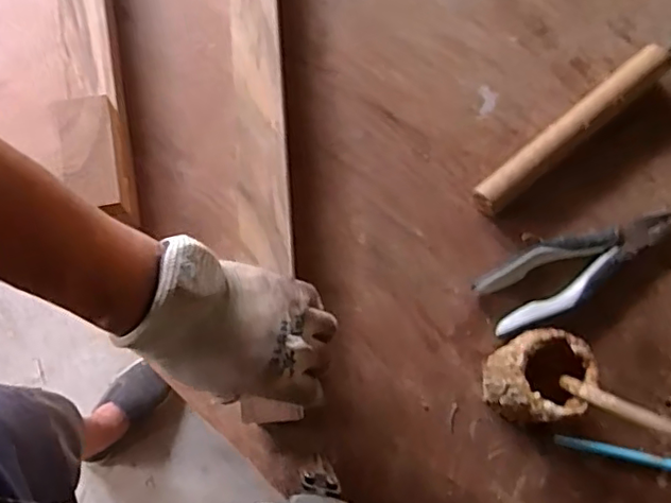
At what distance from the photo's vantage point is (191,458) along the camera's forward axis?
132.1 cm

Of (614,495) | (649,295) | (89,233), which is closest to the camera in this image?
(89,233)

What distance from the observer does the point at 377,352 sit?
1.840 feet

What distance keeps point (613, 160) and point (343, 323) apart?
1.006ft

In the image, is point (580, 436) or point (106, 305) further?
point (580, 436)

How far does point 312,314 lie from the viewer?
1.473 ft

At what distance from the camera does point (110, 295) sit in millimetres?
366

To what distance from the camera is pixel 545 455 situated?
0.54 metres

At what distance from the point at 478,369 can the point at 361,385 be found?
106 mm

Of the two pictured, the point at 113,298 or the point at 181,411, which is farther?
the point at 181,411

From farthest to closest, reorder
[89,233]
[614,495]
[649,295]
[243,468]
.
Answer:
[243,468] → [649,295] → [614,495] → [89,233]

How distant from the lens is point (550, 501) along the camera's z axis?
20.82 inches

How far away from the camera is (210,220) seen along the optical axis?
0.60 m

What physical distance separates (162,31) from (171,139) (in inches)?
4.78

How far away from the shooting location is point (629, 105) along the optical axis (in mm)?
625

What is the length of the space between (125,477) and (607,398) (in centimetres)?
114.4

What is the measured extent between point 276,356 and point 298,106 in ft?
1.04

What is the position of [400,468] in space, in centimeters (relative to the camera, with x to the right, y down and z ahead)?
(5.6, 18.8, 53.1)

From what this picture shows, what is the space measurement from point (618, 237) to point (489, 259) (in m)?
0.12

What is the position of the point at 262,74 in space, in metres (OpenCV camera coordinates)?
(-0.068, -0.163, 0.582)

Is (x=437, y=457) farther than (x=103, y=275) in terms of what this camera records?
Yes

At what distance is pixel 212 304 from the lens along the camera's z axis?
39.9 centimetres

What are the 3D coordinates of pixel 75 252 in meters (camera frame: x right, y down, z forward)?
(-0.147, 0.000, 0.350)
